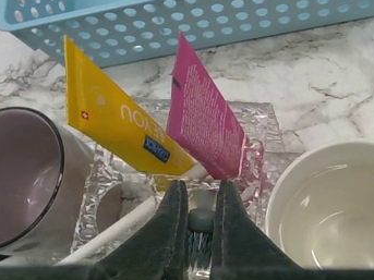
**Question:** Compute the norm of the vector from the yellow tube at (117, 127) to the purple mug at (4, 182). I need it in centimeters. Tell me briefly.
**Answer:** Around 15.1 centimeters, point to point.

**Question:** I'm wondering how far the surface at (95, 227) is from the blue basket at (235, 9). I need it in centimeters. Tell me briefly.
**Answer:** It's about 17.8 centimeters.

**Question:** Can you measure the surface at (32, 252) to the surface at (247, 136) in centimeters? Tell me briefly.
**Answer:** About 15.1 centimeters apart.

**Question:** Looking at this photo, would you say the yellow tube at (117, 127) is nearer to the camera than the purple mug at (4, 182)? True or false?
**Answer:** True

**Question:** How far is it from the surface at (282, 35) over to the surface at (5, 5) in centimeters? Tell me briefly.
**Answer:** About 21.3 centimeters apart.

